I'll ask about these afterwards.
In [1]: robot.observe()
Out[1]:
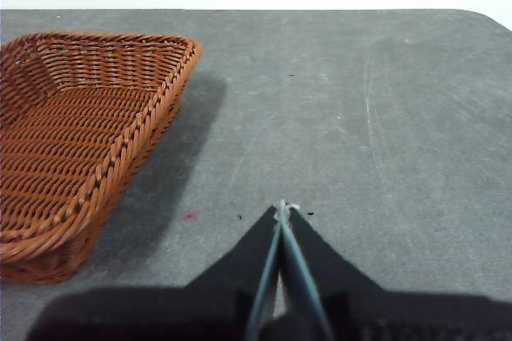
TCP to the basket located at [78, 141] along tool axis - 8.4 in
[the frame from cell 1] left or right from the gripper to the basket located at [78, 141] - left
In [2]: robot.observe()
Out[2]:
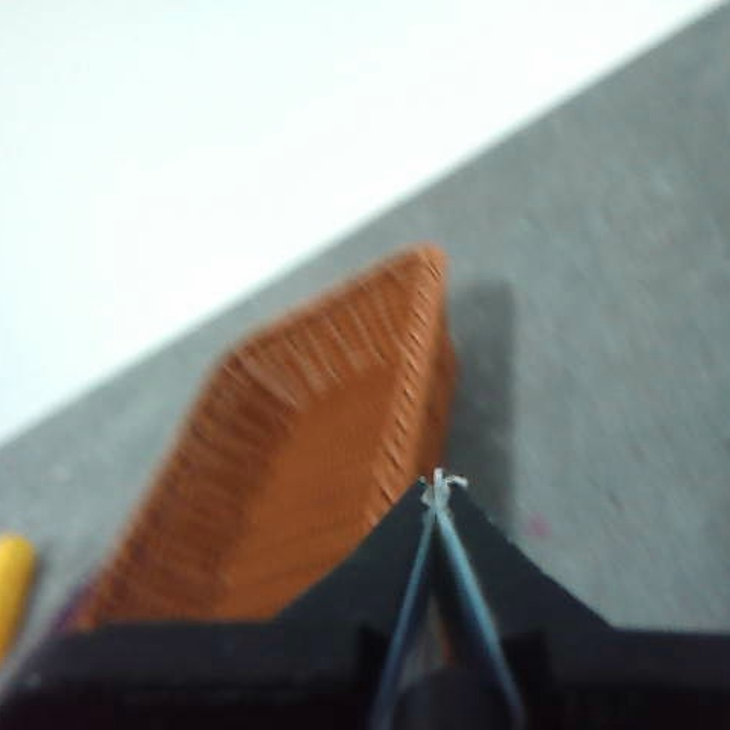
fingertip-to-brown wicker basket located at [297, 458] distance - 13.1 in
